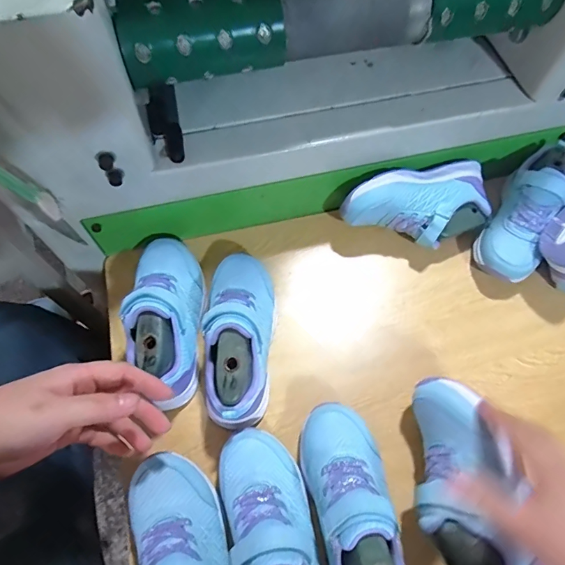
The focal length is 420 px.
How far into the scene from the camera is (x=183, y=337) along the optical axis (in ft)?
1.390

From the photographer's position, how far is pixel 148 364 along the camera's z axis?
0.384 metres

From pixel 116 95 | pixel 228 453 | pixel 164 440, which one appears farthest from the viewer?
pixel 164 440

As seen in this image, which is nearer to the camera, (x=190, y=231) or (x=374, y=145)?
(x=374, y=145)

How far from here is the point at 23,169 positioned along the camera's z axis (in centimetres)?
37.7

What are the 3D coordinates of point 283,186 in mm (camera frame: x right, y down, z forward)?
(1, -114, 496)

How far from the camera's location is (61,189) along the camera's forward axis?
408mm

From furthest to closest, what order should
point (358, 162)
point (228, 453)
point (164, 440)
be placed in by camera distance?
point (358, 162), point (164, 440), point (228, 453)

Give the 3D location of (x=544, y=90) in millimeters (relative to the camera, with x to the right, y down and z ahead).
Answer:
(290, -212, 462)

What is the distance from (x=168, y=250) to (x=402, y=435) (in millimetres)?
325

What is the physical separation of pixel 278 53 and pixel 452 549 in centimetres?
46.0

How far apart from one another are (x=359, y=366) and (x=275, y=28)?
34.9cm

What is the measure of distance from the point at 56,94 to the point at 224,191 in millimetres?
188

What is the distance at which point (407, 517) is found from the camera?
1.345ft

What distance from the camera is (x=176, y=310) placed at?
1.359 feet

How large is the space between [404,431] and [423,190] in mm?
275

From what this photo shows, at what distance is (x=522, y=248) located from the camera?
19.48 inches

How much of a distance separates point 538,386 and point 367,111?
361mm

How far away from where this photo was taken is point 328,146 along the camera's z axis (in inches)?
17.95

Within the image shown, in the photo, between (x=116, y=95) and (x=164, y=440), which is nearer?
(x=116, y=95)

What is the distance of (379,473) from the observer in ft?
1.275

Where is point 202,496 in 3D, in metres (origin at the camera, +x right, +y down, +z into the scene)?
(-0.073, 0.197, 0.385)

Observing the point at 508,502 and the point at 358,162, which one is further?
the point at 358,162
